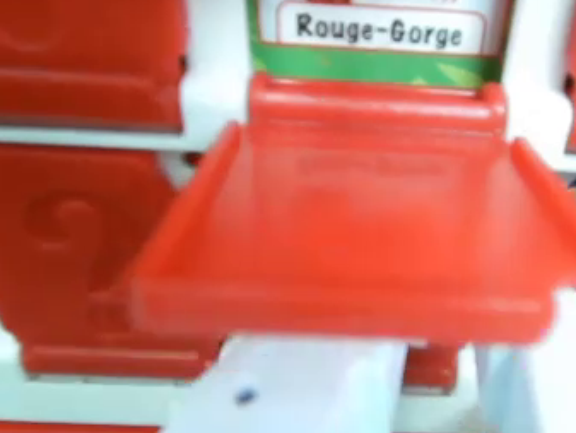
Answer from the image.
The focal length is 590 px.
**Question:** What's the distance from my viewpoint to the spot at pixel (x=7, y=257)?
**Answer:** 76 millimeters

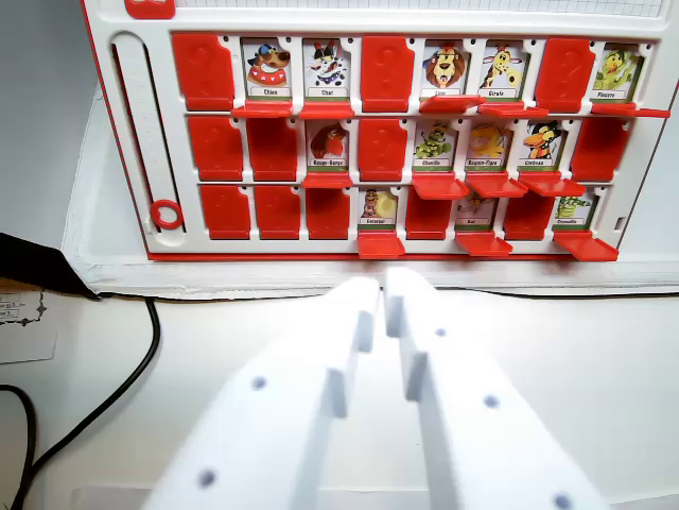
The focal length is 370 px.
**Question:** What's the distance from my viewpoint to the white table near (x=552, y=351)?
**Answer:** 251 millimeters

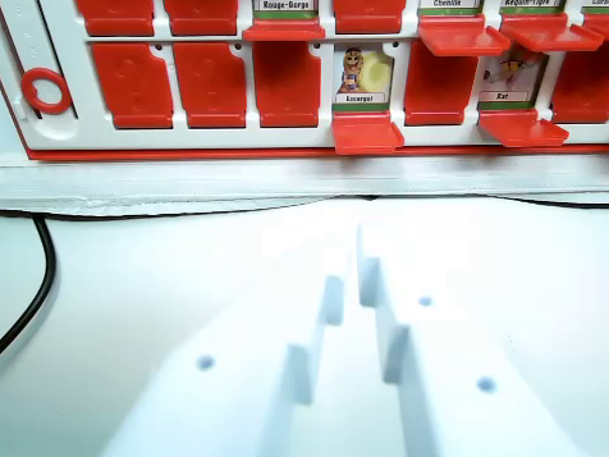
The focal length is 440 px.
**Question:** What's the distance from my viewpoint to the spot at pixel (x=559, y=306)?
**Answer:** 215 millimeters

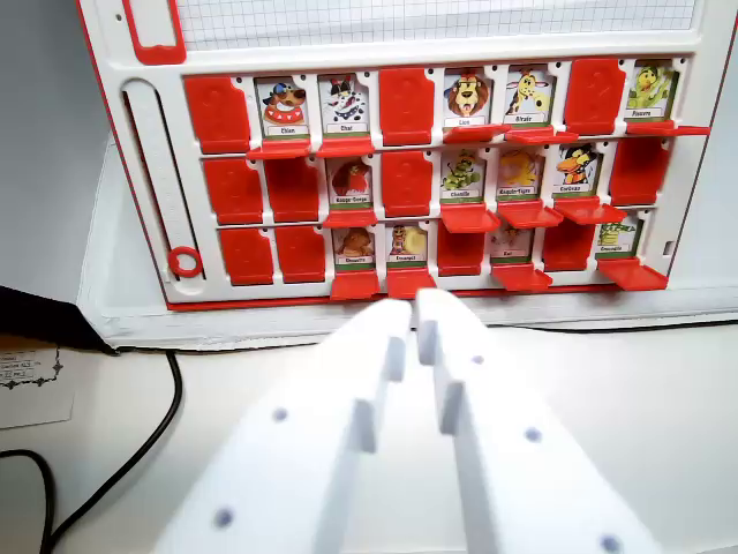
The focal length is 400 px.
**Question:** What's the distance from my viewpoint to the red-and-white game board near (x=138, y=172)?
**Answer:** 219 millimeters

